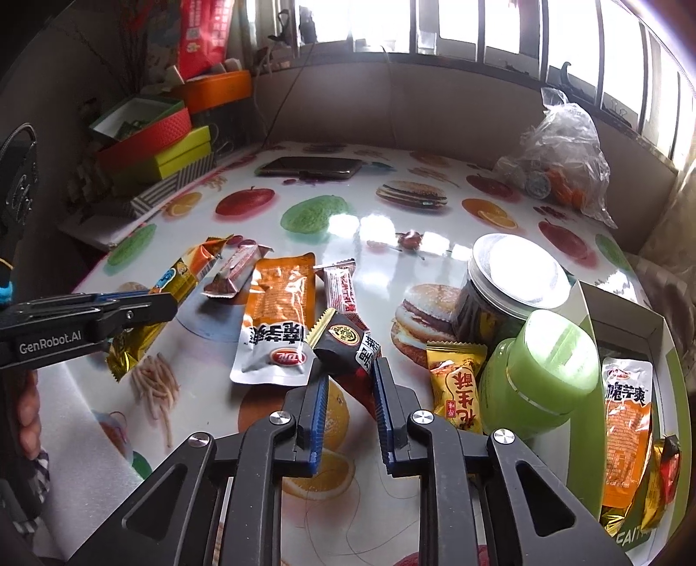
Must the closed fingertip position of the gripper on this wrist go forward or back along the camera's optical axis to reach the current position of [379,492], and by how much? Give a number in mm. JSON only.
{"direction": "back", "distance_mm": 20}

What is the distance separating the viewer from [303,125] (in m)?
0.53

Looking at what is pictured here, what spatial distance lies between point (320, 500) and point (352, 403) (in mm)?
59

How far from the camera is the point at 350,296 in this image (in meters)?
0.18

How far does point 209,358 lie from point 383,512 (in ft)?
0.48

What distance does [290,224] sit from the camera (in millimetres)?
279

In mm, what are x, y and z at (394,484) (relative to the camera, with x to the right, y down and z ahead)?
(25, 96, 112)

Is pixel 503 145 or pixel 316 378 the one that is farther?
pixel 503 145

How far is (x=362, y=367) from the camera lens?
0.367 ft

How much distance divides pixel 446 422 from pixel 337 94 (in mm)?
626

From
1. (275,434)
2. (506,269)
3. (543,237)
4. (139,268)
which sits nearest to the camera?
(275,434)

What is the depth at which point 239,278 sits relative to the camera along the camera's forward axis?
0.677 ft

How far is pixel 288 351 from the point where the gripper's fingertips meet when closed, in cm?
5.0

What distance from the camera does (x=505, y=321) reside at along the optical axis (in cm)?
13.4

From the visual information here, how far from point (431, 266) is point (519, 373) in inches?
5.62

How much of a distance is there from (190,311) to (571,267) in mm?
389

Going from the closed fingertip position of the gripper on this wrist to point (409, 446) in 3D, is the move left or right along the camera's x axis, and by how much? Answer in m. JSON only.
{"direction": "right", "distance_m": 0.018}

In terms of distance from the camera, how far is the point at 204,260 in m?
0.17

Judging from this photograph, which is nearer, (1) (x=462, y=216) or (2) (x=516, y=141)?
(1) (x=462, y=216)

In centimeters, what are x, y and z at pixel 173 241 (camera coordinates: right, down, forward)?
(-21.2, -6.8, 27.5)

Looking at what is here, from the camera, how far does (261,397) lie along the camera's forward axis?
0.15m

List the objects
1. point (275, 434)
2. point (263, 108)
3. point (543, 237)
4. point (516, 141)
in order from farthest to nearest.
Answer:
point (263, 108)
point (516, 141)
point (543, 237)
point (275, 434)

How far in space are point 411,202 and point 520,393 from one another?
0.27 meters

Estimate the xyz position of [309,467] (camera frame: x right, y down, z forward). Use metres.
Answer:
(-0.010, 0.048, 0.064)

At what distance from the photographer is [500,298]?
0.414ft

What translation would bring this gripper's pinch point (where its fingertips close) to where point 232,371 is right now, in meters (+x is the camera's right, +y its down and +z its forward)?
(-0.073, 0.010, 0.024)

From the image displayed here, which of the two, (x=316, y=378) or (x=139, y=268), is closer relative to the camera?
(x=316, y=378)
